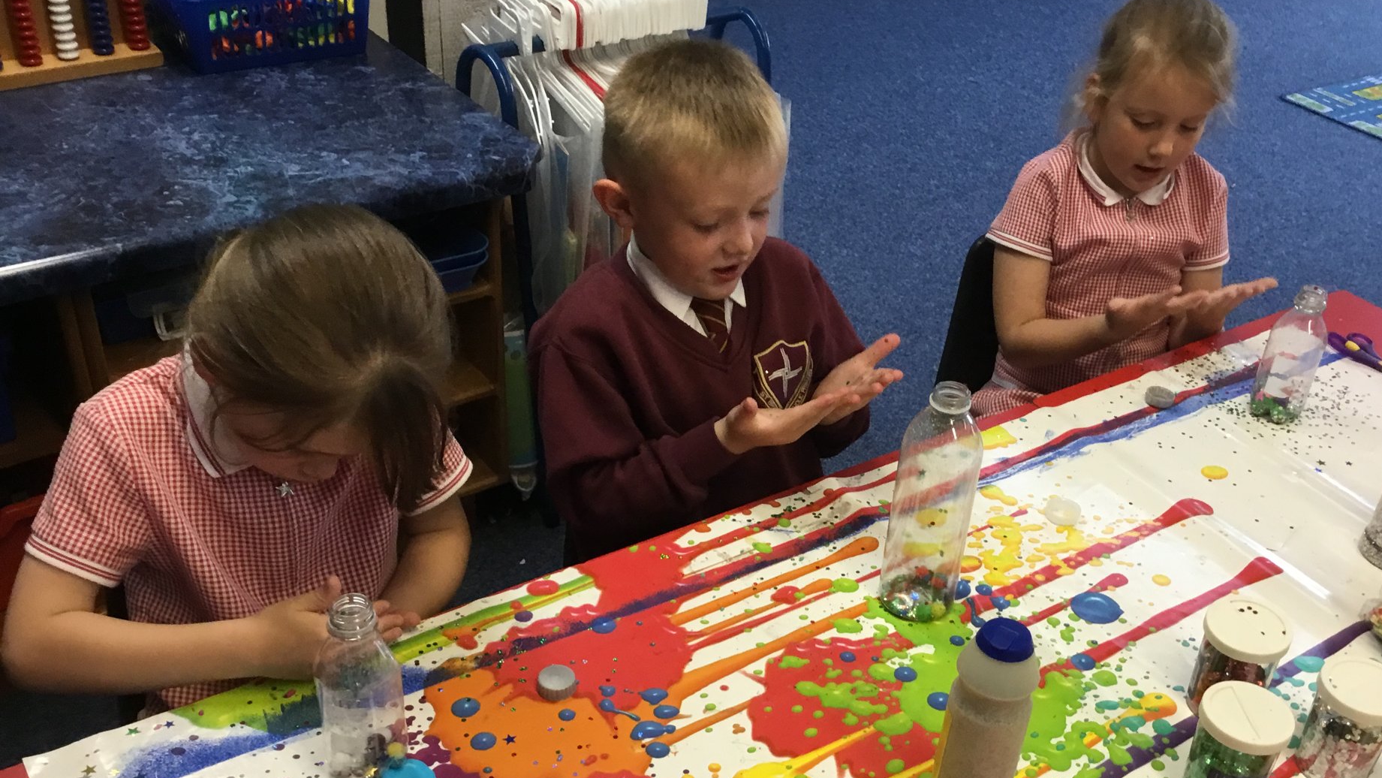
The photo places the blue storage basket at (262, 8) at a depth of 6.7 ft.
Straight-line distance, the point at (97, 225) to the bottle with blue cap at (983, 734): 3.3 ft.
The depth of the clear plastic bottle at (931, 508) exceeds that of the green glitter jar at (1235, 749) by 0.8 ft.
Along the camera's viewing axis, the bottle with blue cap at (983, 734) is 4.0 ft out.
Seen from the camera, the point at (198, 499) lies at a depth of 4.6 ft.
